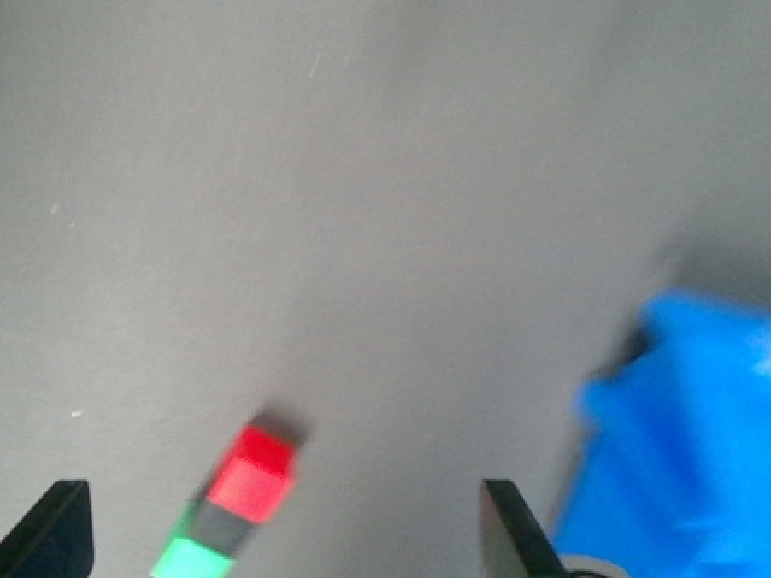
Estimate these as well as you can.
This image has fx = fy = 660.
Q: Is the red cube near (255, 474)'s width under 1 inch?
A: no
